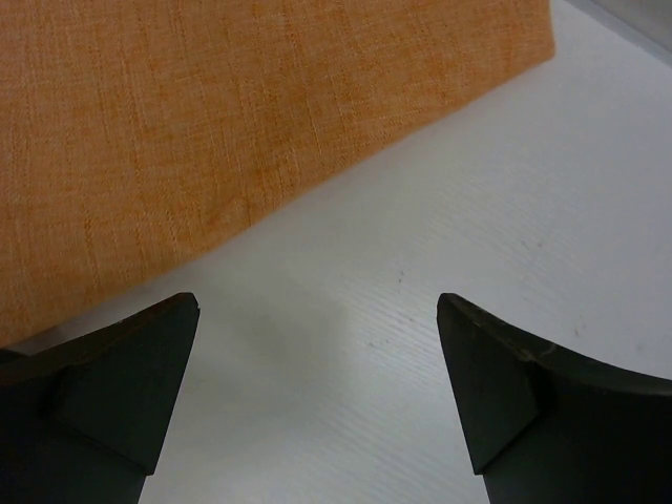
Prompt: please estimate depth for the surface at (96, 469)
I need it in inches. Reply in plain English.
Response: The range from the camera to the surface at (96, 469) is 3.5 inches.

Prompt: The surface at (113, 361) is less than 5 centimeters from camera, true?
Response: No

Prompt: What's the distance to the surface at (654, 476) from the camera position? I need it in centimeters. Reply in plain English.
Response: Seen from the camera, the surface at (654, 476) lies at a depth of 5.6 centimeters.

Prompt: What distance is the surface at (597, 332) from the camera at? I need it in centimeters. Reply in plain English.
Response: The camera sees the surface at (597, 332) at a depth of 25.6 centimeters.

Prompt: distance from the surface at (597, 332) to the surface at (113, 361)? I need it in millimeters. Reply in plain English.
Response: Measured point to point, the surface at (597, 332) and the surface at (113, 361) are 270 millimeters apart.

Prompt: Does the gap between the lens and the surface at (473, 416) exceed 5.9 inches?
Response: No

